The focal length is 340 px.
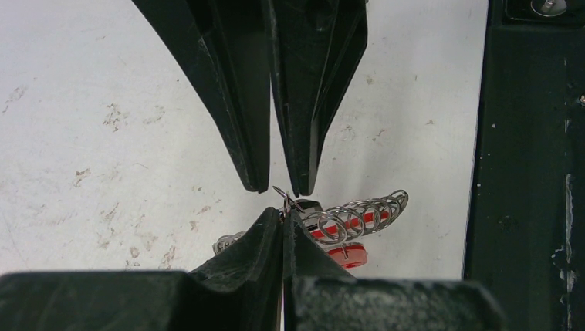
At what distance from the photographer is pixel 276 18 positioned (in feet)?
0.334

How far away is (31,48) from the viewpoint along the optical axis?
425 millimetres

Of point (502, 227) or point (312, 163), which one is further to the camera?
point (502, 227)

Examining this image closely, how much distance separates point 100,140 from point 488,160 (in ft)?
1.197

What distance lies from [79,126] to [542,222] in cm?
43.5

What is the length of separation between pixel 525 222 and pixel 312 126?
0.696ft

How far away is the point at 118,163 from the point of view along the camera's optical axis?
32.7 cm

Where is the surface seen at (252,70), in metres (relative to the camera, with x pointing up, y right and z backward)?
(0.039, -0.016, -0.138)

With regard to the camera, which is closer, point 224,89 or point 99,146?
point 224,89

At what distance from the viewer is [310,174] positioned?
0.139 m

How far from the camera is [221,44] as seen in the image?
0.113 meters

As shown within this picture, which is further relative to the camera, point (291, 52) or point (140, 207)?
point (140, 207)

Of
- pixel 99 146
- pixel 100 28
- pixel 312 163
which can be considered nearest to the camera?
pixel 312 163

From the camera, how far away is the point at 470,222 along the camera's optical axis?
0.826 ft

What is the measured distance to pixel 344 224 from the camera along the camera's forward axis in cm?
15.9

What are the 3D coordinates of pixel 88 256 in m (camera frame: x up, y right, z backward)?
(-0.080, -0.179, -0.289)

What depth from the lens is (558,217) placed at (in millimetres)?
242

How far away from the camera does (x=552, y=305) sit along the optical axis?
21.8 centimetres

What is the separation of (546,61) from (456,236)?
0.187m

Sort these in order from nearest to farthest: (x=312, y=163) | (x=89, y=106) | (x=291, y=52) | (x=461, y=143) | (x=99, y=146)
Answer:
(x=291, y=52) → (x=312, y=163) → (x=461, y=143) → (x=99, y=146) → (x=89, y=106)

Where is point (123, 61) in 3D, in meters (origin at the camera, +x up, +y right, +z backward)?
(0.120, -0.195, -0.388)

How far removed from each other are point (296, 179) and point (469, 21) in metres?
0.302

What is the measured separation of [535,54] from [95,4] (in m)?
0.513
